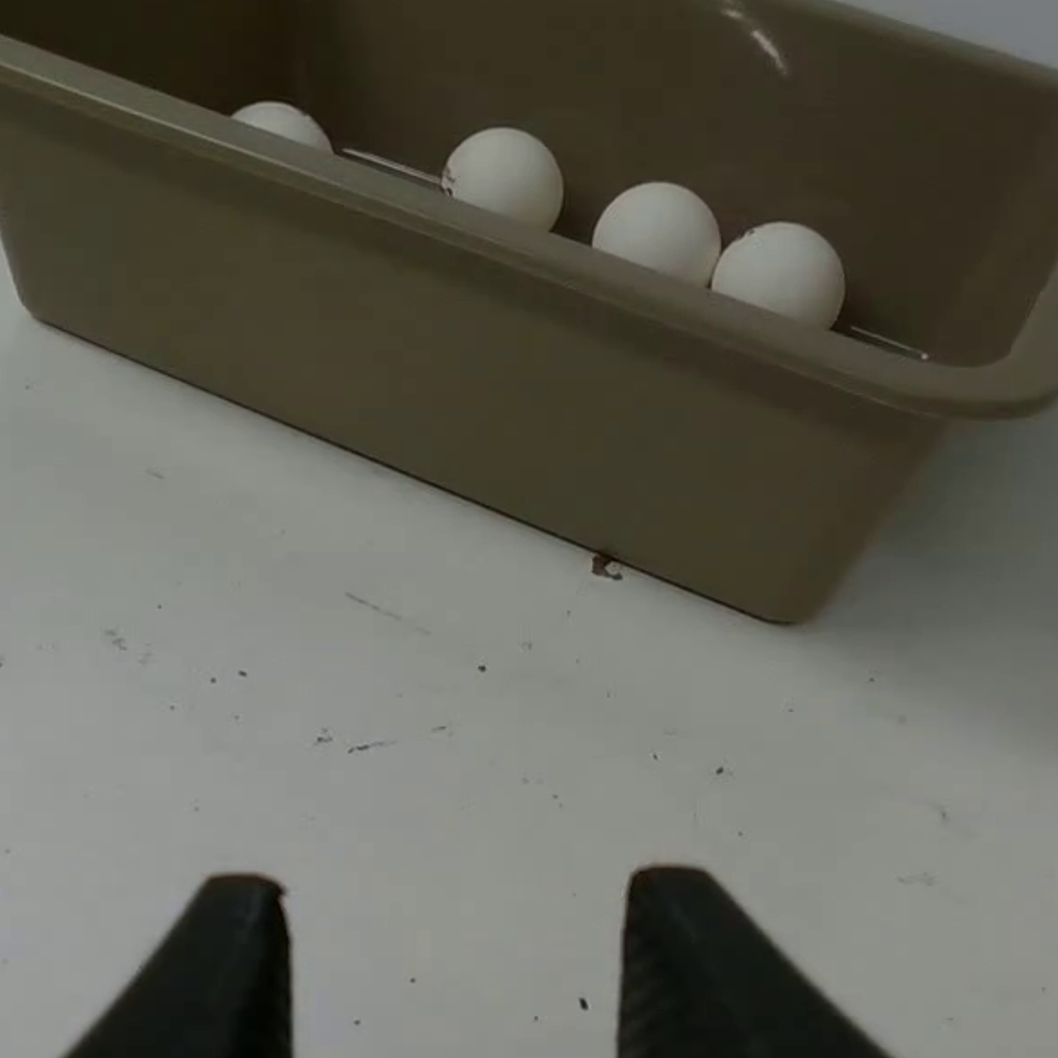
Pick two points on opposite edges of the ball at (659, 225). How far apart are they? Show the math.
True size ≈ 3.6 cm
Opposite edges: (608, 207), (719, 246)
Size in the image = √((719 - 608)² + (246 - 207)²) = 118 px
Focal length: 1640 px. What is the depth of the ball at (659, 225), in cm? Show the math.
Distance = focal length · true size / size in the image = 1640 · 3.6 / 118 = 50.0 cm
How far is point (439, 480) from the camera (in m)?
0.437
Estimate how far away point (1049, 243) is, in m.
0.447
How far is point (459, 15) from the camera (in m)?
0.561
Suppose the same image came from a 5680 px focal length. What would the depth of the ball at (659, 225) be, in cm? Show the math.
Distance = focal length · true size / size in the image = 5680 · 3.6 / 118 = 173.3 cm
